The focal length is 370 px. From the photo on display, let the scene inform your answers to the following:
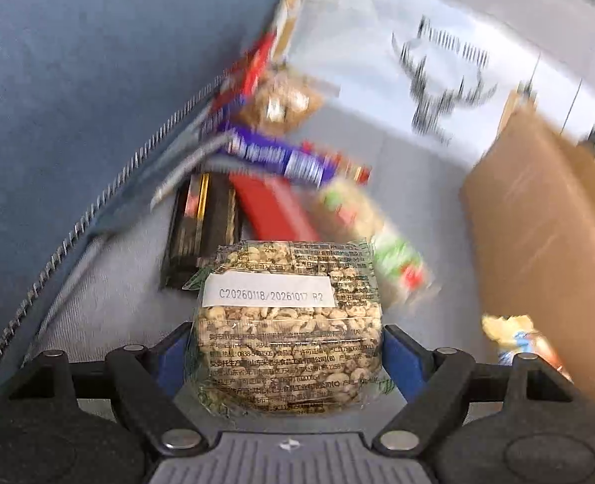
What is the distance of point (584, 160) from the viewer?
347 mm

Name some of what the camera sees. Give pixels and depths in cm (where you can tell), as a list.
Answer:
- blue backrest [52,107]: 12.4 cm
- clear peanut pack [285,321]

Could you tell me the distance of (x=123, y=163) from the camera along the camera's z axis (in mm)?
213

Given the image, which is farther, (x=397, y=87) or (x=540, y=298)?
(x=397, y=87)

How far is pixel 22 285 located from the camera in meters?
0.14

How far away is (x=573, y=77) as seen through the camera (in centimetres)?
47.5

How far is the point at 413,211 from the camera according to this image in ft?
1.16

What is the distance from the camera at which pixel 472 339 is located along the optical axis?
272mm

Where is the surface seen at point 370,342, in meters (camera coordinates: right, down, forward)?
(0.027, 0.037, 0.132)

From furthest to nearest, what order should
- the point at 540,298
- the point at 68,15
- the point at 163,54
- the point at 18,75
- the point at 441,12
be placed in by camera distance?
the point at 441,12 → the point at 540,298 → the point at 163,54 → the point at 68,15 → the point at 18,75

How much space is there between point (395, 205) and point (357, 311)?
23.5 cm

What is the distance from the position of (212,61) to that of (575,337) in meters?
0.36

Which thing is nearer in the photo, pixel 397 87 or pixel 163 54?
pixel 163 54

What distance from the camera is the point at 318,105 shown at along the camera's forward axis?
340mm

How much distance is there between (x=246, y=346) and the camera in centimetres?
12.5

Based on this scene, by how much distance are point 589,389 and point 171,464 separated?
0.727 feet

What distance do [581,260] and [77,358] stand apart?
1.009 ft

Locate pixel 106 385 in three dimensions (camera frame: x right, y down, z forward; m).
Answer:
(-0.050, 0.038, 0.083)
